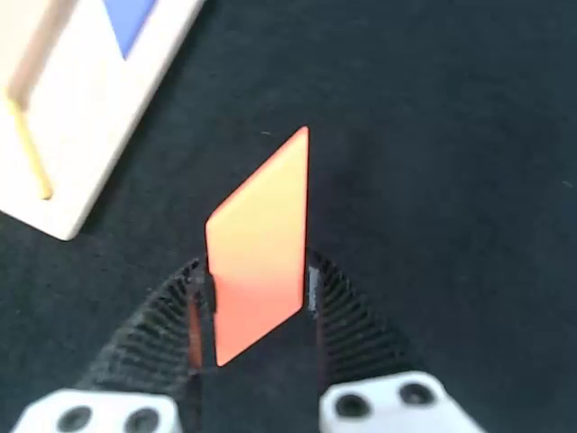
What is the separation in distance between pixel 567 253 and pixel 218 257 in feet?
0.522

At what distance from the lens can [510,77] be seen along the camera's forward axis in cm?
17.0

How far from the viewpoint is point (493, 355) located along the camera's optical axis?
7.29 inches

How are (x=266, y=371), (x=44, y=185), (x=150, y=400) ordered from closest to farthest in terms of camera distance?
(x=150, y=400)
(x=44, y=185)
(x=266, y=371)

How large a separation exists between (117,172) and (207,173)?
0.032 m

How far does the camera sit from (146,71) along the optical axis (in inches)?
5.68

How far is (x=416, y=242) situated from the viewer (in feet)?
0.565

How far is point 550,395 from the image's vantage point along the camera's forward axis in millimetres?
194

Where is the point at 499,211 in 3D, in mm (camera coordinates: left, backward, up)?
(-93, -177, 0)

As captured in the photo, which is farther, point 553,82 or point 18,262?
point 553,82

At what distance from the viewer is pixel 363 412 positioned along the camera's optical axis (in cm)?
7.6

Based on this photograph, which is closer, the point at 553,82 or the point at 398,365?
the point at 398,365

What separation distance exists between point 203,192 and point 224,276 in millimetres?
39

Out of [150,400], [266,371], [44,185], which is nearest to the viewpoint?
[150,400]

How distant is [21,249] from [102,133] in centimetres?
5.1

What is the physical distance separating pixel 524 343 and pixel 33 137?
218 mm

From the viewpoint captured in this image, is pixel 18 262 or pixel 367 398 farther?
pixel 18 262

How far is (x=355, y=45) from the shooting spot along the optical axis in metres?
0.157

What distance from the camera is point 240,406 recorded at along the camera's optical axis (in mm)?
169

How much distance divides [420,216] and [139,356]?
0.408 feet

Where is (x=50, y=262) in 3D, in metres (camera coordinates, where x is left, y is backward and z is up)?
(0.084, -0.149, -0.019)

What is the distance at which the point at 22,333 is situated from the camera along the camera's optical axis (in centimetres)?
15.0

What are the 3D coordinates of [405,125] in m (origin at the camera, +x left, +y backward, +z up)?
(-0.049, -0.165, 0.034)
